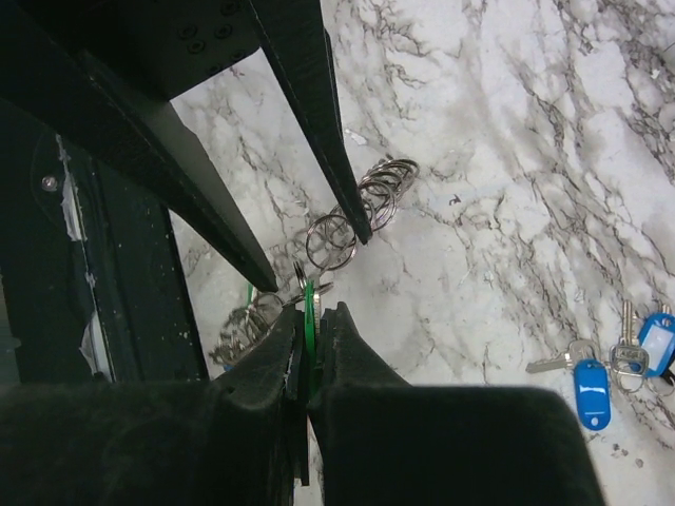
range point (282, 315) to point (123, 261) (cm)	23
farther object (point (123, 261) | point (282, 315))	point (123, 261)
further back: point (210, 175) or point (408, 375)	point (408, 375)
